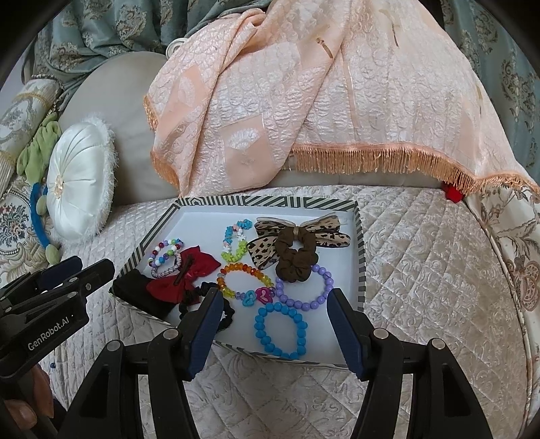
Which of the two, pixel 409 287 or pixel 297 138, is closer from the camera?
pixel 409 287

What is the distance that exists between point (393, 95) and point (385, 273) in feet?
0.983

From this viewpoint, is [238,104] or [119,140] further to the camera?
[119,140]

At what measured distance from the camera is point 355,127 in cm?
29.7

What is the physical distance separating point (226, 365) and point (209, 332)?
132 millimetres

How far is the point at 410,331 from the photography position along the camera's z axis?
0.175m

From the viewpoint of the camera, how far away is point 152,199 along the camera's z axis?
1.762ft

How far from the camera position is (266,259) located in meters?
0.268

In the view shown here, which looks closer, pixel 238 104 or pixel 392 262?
pixel 392 262

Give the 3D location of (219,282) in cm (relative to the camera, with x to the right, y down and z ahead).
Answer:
(-6.8, 5.5, 25.9)

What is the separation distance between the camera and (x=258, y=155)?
1.167 ft

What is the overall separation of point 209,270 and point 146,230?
22.8cm

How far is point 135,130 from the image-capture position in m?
0.402

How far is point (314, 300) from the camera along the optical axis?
22.5 cm

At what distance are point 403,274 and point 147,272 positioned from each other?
1.244 feet

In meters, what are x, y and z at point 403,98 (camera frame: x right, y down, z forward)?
(0.230, -0.247, 0.248)

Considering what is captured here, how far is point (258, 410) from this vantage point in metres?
0.148

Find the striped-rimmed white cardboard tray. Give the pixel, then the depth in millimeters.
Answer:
(360, 243), 239 millimeters
